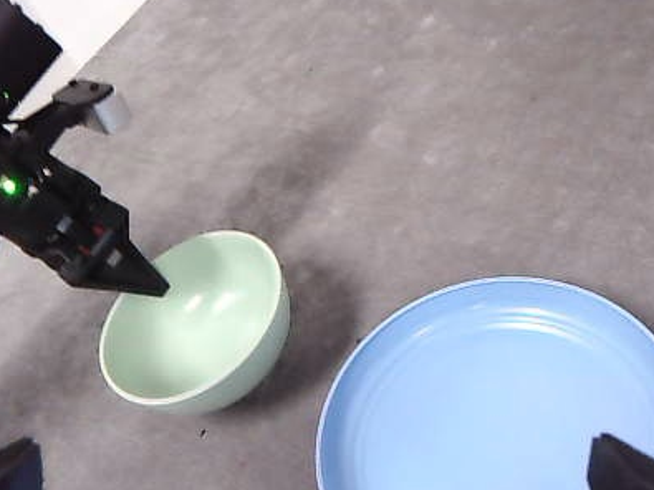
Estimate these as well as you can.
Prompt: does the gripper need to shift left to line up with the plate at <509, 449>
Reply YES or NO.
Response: NO

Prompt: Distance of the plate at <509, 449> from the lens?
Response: It's 409mm away.

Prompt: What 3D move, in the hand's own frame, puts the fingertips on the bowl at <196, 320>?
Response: The TCP reaches the bowl at <196, 320> after a tool-frame translation of 85mm left, 148mm down and 384mm forward.

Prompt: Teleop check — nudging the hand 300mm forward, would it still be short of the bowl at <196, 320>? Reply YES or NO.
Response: YES

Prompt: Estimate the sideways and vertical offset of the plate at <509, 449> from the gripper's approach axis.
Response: The alignment correction needed for the plate at <509, 449> in the gripper's own frame is 106mm right and 162mm down.

